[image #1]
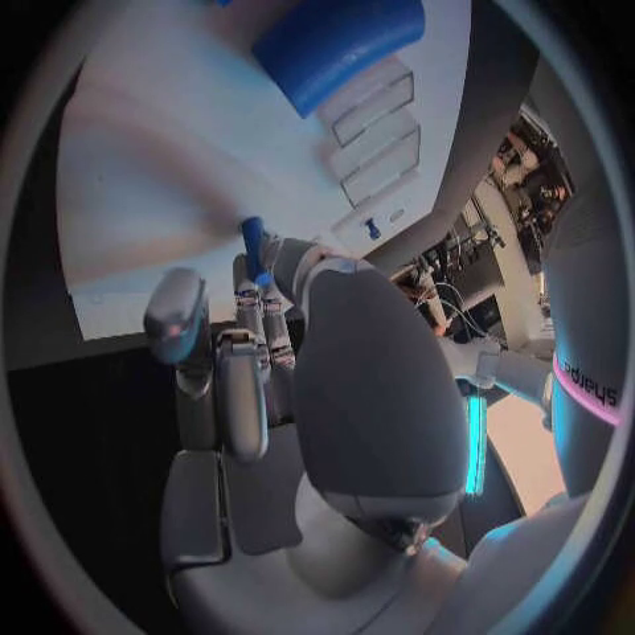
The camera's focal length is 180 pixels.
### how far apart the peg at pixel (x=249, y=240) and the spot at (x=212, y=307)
Around 14.8 centimeters.

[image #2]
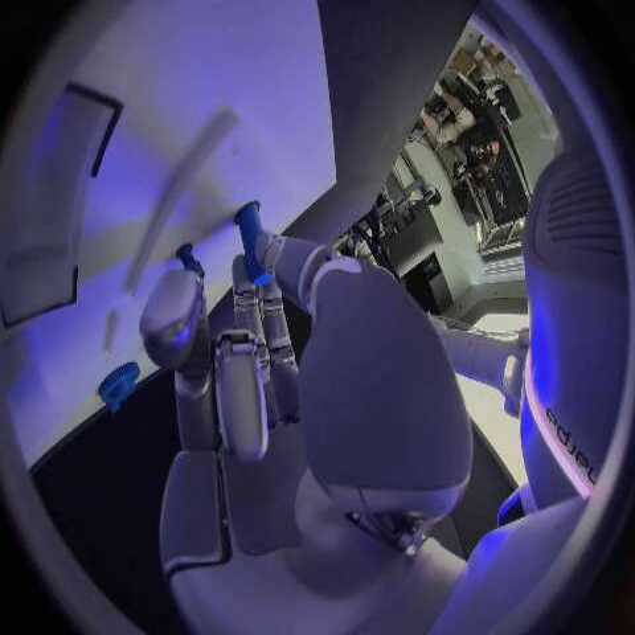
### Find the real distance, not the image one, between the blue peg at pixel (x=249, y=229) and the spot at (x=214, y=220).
About 2.4 centimeters apart.

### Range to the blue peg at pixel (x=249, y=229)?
The depth is 10.8 centimeters.

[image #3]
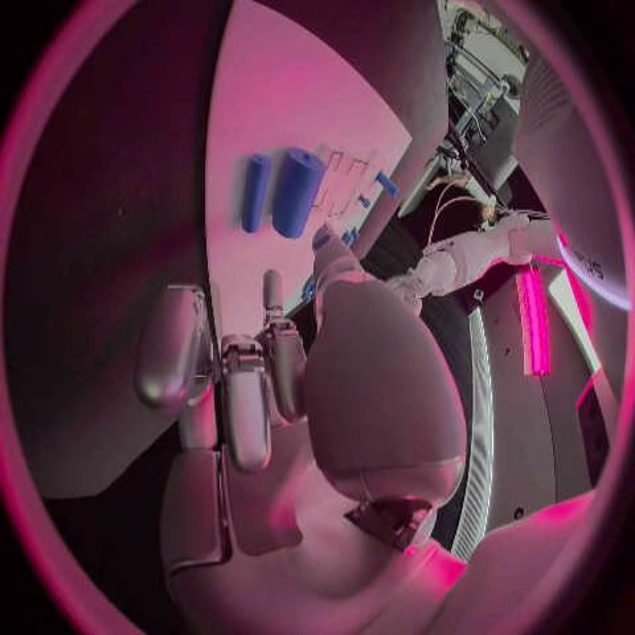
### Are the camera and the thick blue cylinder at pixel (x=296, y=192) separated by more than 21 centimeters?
nope

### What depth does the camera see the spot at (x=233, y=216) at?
I'd say 12.4 centimeters.

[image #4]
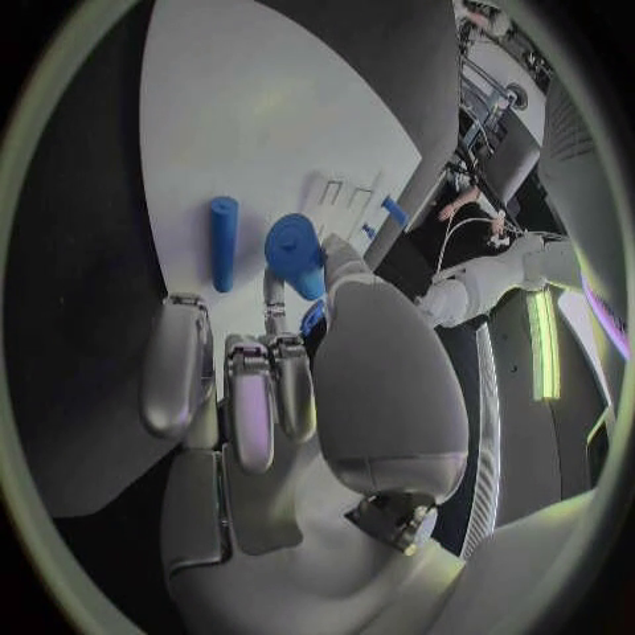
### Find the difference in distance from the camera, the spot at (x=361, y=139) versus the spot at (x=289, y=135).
Depth difference is 4.0 centimeters.

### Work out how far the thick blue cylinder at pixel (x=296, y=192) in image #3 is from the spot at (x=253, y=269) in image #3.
The distance is about 9.5 centimeters.

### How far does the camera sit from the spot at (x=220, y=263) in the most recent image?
About 9.0 centimeters.

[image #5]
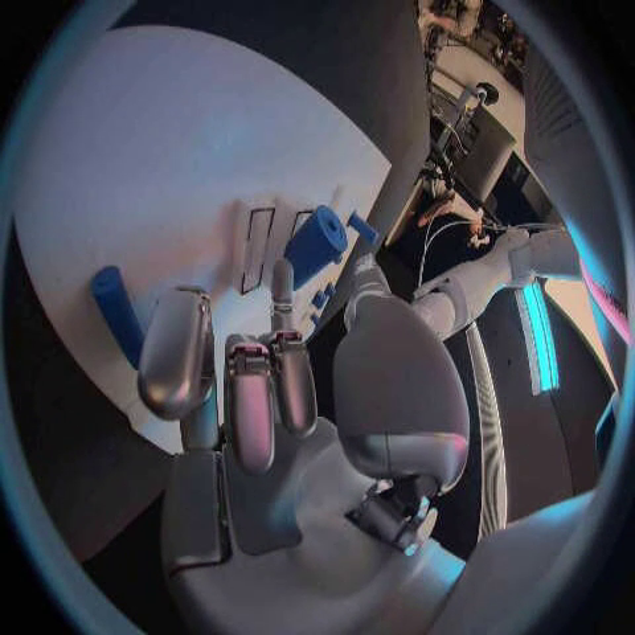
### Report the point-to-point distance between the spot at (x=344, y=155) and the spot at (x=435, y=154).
That's roughly 77.3 centimeters.

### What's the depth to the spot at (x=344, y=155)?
14.0 centimeters, roughly.

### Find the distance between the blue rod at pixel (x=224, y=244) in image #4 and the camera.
About 8.3 centimeters.

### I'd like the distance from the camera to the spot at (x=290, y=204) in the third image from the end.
Looks like 13.3 centimeters.

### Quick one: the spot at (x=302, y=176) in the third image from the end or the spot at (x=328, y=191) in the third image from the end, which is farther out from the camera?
The more distant is the spot at (x=328, y=191) in the third image from the end.

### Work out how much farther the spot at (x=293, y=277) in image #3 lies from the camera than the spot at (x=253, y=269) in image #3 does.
About 10.7 centimeters.

